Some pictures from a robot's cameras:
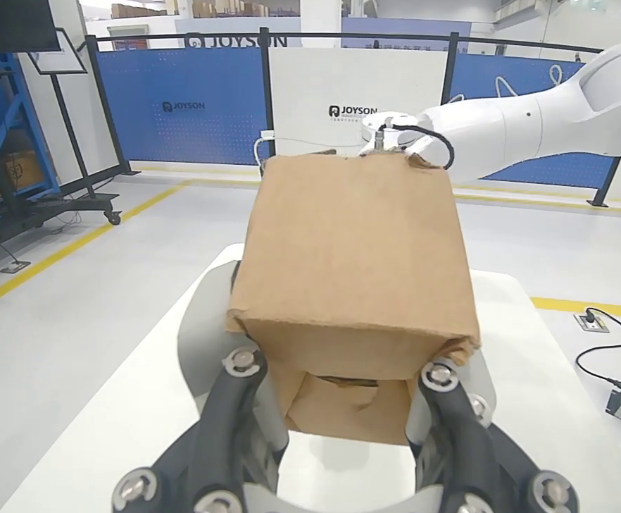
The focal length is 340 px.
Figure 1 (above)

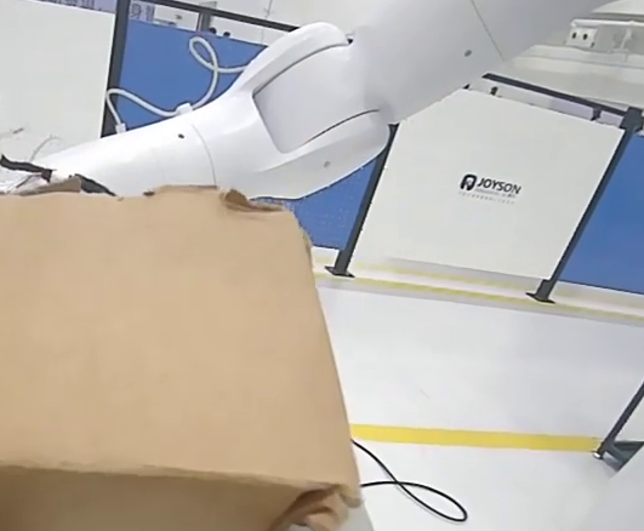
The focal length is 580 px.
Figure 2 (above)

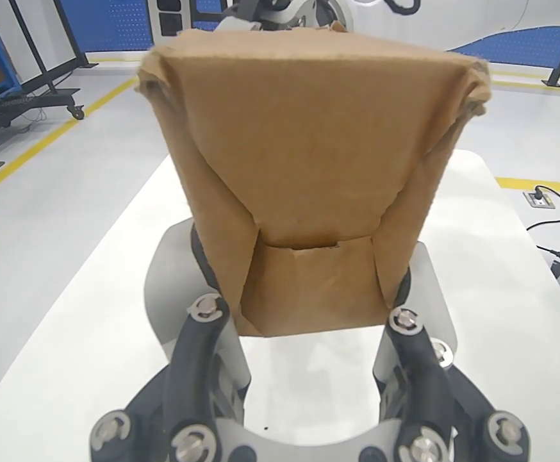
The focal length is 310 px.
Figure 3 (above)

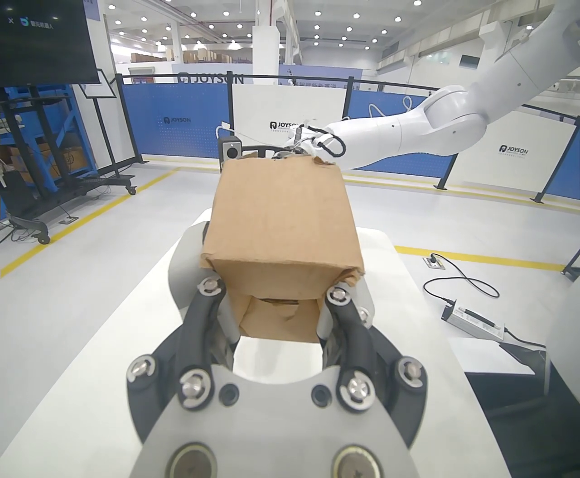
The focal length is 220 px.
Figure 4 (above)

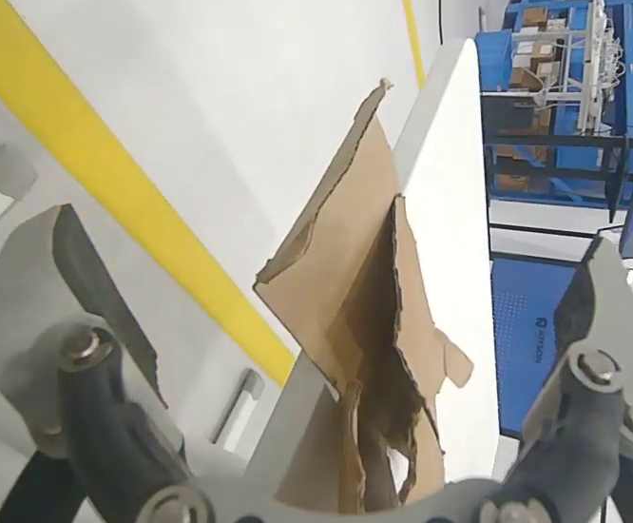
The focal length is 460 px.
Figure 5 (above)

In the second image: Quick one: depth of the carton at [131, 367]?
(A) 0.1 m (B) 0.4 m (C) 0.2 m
A
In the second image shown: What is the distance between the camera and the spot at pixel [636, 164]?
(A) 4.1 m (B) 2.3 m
A
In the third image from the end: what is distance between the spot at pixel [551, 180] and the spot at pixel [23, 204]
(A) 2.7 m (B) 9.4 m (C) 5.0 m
A
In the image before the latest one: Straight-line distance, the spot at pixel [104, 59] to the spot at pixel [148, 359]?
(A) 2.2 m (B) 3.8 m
B
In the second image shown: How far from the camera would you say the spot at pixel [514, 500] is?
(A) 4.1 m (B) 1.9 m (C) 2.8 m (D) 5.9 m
B
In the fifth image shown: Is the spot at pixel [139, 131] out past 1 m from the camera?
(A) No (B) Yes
A
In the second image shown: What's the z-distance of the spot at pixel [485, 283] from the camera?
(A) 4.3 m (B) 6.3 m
A
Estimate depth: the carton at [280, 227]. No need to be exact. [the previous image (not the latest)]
0.1 m
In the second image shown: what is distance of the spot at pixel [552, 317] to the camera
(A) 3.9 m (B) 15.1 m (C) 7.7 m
A
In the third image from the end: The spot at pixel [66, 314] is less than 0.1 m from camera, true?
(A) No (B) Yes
A
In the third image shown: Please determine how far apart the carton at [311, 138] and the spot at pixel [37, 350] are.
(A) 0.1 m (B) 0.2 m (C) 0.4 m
C
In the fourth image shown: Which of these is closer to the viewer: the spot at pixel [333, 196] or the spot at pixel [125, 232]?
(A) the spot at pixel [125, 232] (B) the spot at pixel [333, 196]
B
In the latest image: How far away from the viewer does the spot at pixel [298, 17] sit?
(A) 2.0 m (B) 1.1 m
B
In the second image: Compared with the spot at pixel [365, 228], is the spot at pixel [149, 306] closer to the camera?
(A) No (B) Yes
B
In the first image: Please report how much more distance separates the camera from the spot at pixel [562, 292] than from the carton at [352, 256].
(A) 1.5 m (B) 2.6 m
A
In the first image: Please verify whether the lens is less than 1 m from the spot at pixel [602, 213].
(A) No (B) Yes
A
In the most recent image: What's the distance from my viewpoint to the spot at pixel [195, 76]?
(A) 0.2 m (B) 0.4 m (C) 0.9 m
C
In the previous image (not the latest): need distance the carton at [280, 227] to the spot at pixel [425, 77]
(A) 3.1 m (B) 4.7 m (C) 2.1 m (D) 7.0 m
D
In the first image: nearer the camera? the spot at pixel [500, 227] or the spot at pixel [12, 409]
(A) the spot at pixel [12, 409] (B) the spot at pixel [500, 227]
A
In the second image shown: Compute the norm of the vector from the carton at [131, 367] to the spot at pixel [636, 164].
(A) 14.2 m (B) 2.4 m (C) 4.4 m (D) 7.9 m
C
